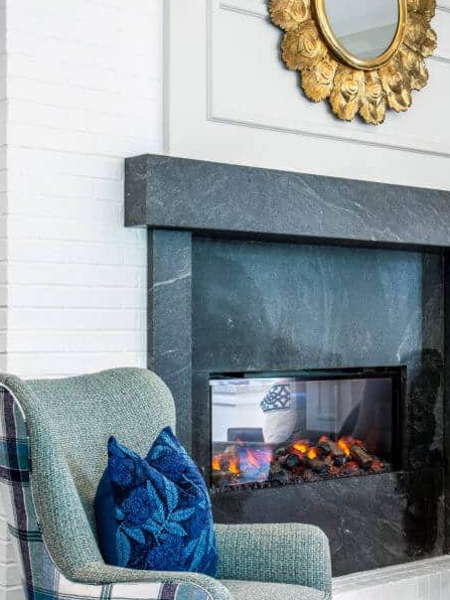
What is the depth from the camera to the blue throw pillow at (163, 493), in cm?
228.3
